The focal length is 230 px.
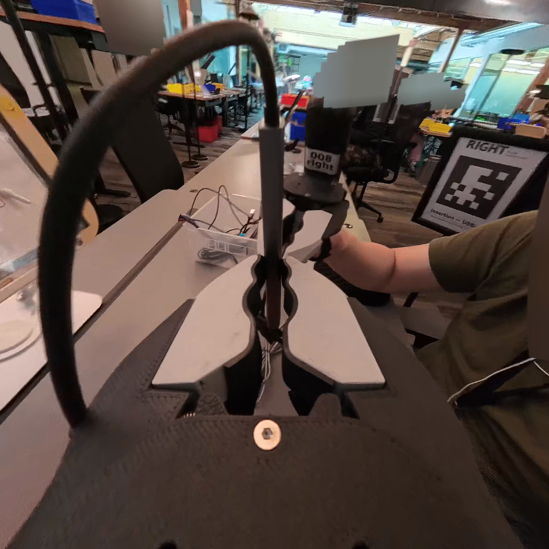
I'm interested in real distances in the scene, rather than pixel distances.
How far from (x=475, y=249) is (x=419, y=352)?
0.838ft

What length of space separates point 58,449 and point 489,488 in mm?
566

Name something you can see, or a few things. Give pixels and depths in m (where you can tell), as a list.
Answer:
- hub (269, 190): 0.100 m
- thick black cable (89, 166)

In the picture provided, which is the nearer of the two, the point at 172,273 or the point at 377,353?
the point at 377,353

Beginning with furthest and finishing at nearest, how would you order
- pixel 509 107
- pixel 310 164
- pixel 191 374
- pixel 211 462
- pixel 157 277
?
pixel 509 107, pixel 157 277, pixel 310 164, pixel 191 374, pixel 211 462

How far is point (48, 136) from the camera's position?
230.3 cm

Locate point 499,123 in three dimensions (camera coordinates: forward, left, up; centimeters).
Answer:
(437.0, -427.2, 287.2)

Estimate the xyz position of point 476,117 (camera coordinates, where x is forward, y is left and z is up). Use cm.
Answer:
(486.4, -427.2, 332.4)

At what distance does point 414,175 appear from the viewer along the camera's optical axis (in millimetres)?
4121

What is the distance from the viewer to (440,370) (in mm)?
427

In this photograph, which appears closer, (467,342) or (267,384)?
(267,384)

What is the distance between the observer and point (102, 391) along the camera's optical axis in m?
0.062

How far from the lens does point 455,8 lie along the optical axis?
415.8 centimetres

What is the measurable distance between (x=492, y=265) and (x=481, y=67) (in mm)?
7483

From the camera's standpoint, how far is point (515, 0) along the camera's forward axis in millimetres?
4004

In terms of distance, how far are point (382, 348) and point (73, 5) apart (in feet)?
8.532

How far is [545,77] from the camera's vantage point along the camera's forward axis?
4403 mm

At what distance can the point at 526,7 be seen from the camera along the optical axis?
403.5 cm
